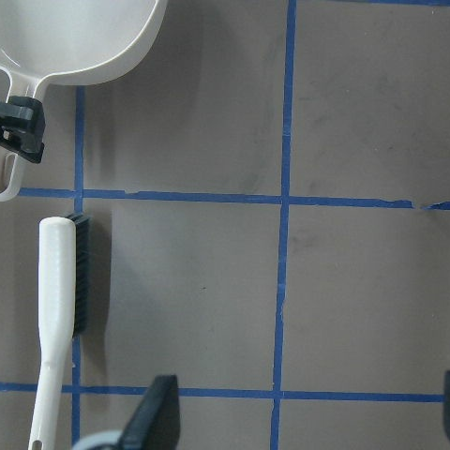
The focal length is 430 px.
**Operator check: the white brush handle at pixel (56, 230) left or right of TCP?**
left

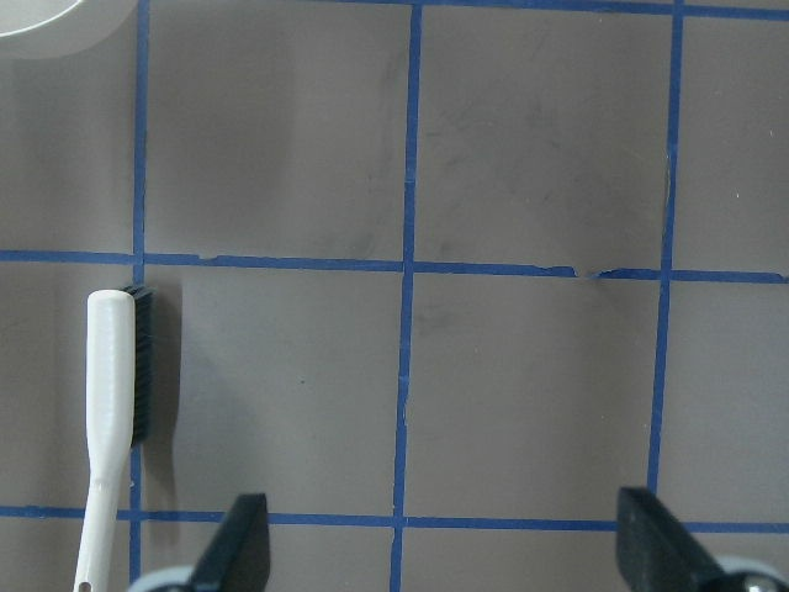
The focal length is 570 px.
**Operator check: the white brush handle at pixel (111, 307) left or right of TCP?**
left

